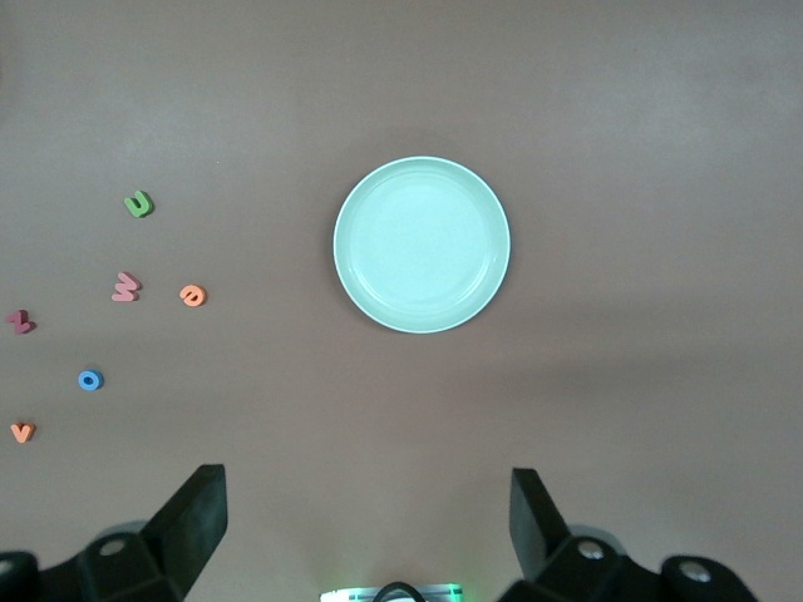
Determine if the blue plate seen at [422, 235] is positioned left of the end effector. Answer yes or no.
no
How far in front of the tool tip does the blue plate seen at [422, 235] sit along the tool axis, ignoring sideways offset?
16.1 in
